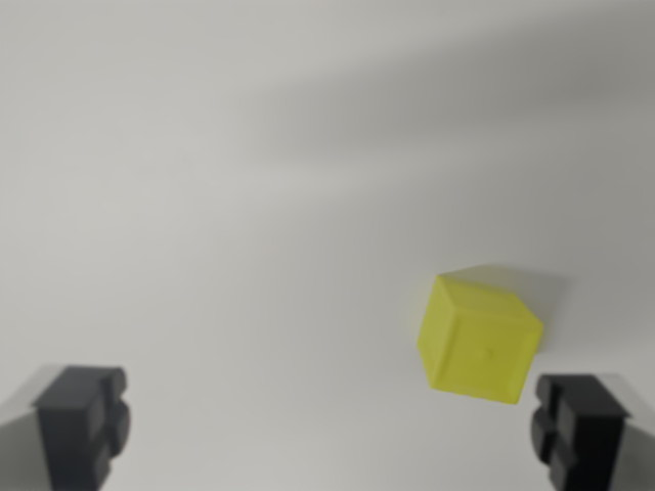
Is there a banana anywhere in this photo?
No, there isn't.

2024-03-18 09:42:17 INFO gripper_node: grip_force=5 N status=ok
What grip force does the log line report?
The log line reports a grip force of 5 N.

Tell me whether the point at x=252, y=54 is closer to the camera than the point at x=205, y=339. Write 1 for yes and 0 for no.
1

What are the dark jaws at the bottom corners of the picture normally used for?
Gripping and picking up objects

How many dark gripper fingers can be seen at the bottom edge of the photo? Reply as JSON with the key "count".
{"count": 2}

